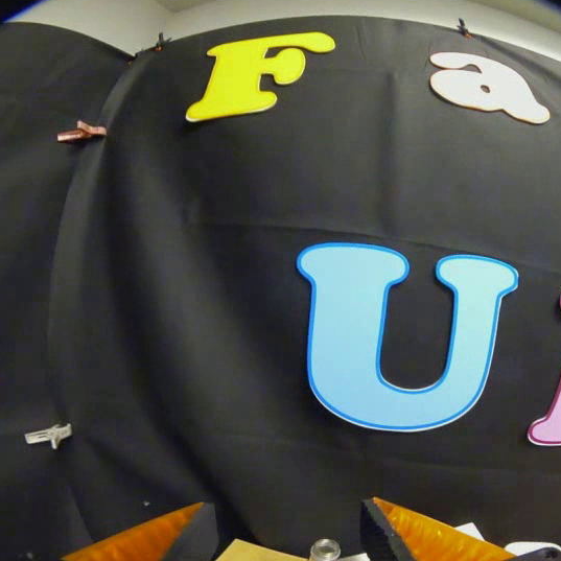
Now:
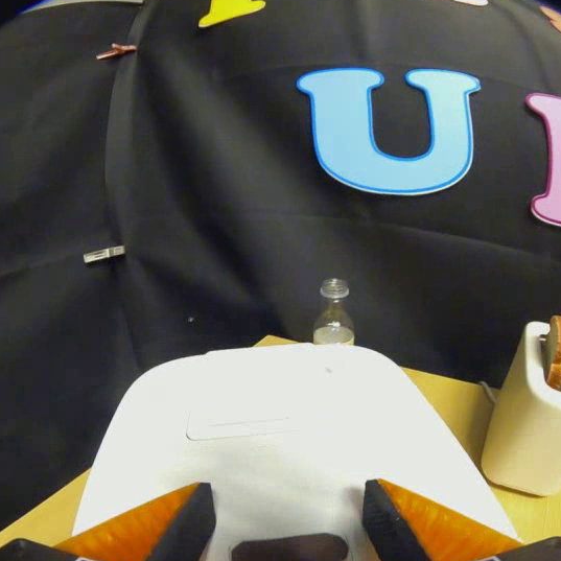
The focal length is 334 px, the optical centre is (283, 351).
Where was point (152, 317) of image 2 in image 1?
[104, 494]
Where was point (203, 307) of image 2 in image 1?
[159, 494]
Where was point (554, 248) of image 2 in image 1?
[536, 463]
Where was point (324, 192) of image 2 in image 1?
[309, 414]
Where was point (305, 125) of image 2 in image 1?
[299, 328]
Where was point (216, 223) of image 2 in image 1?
[178, 424]
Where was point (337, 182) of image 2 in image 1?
[328, 411]
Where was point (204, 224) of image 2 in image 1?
[163, 421]
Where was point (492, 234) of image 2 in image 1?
[485, 463]
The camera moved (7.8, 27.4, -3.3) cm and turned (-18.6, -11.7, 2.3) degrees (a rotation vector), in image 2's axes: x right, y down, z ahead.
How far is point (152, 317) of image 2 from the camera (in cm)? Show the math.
Match in image 1: (104, 494)
Lens distortion: too large to triangulate
Estimated depth ≈ 81.4 cm
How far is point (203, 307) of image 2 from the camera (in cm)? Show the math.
Match in image 1: (159, 494)
Lens distortion: too large to triangulate
Estimated depth ≈ 79.4 cm
